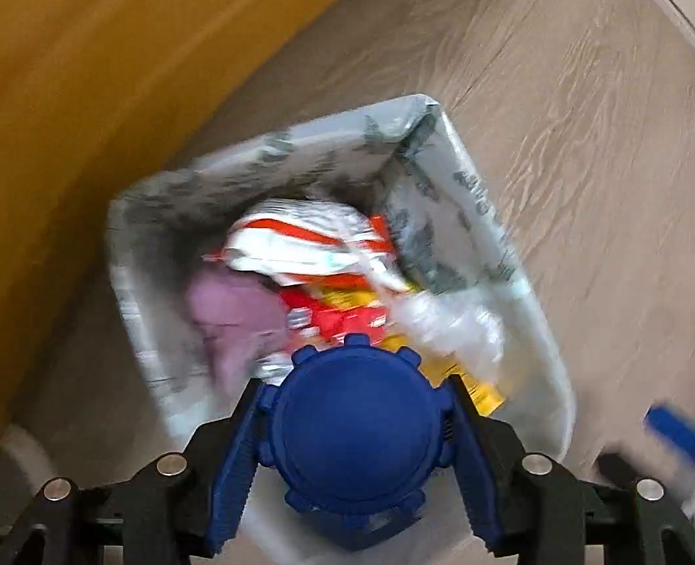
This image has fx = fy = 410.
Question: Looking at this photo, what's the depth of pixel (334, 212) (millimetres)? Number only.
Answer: 276

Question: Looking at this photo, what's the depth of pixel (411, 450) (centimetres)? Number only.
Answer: 9.9

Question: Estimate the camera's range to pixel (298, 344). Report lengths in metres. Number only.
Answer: 0.288

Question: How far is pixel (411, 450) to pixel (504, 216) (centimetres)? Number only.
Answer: 40.4

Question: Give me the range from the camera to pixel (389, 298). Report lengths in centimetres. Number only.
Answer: 28.1

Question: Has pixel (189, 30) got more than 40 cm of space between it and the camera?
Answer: no

